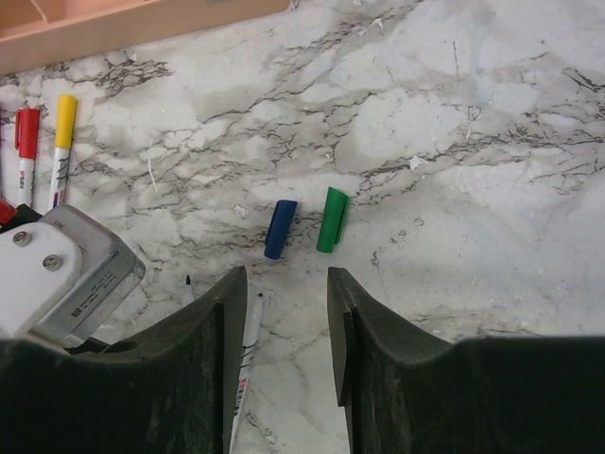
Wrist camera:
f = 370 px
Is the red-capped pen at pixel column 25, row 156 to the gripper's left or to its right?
Left
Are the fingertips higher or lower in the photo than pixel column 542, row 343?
Higher
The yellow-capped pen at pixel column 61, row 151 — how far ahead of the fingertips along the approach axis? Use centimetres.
16.0 centimetres
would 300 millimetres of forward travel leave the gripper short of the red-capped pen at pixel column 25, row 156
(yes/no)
No
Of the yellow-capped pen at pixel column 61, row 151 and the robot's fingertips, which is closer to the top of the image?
The yellow-capped pen at pixel column 61, row 151
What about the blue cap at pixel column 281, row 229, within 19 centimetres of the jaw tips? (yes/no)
Yes
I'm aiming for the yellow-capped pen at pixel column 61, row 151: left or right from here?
Left
